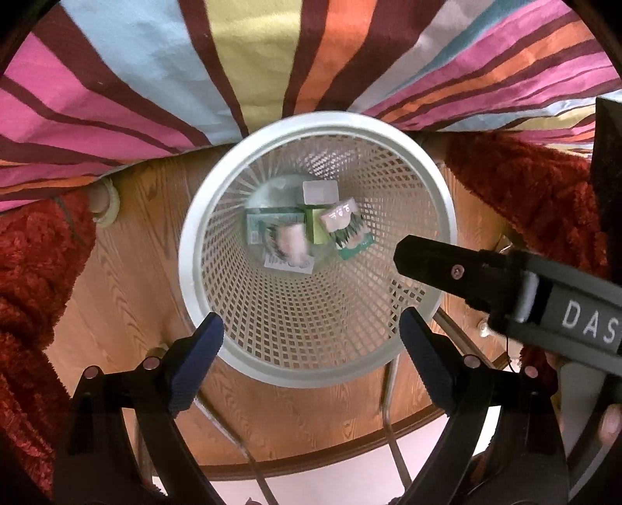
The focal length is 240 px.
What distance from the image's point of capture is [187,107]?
10.4cm

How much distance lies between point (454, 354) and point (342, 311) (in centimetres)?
23.7

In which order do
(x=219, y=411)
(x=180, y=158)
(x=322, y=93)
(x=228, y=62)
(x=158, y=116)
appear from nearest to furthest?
1. (x=228, y=62)
2. (x=158, y=116)
3. (x=322, y=93)
4. (x=180, y=158)
5. (x=219, y=411)

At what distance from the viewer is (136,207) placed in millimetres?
321

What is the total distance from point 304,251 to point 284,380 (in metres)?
0.185

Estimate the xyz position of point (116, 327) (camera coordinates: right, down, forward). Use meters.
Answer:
(-0.411, 0.158, 0.363)

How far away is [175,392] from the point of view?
61 mm

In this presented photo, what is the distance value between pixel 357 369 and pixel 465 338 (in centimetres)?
21.5

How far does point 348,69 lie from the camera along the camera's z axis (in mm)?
93

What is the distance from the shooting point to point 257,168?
7.84 inches

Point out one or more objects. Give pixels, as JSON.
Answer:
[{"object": "white mesh wastebasket", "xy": [249, 163]}]

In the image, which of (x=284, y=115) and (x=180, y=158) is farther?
(x=180, y=158)

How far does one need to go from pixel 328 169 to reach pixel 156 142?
8.64 inches

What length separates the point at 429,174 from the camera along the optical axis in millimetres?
182

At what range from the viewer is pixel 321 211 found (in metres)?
0.316

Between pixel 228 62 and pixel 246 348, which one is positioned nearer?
pixel 228 62

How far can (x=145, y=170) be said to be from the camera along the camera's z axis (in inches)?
12.21

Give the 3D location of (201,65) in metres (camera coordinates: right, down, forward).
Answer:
(-0.043, -0.074, 0.065)
